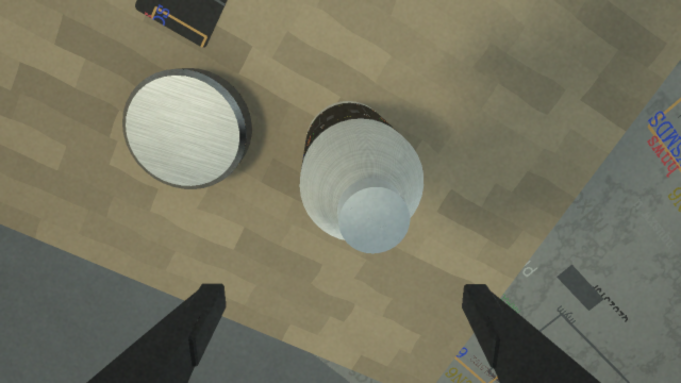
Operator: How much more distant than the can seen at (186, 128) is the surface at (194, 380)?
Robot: 0.428 meters
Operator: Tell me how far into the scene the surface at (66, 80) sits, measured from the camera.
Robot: 0.297 meters
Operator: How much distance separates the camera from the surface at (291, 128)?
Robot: 0.317 meters
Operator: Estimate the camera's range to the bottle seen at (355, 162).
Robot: 0.188 meters
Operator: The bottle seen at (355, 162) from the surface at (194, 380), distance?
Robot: 0.676 meters
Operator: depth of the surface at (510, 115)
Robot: 0.323 meters
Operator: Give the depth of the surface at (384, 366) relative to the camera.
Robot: 0.395 meters
